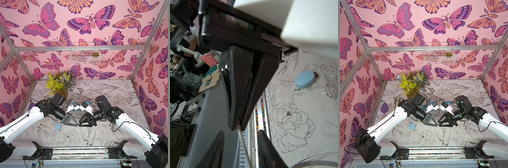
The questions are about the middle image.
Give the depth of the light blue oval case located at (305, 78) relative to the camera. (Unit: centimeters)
33.6
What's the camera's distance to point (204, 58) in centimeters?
81.6
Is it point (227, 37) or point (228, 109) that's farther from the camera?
point (228, 109)
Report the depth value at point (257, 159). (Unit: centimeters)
31.1
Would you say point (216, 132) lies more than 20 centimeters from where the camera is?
Yes
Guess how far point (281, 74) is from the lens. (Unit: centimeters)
42.7
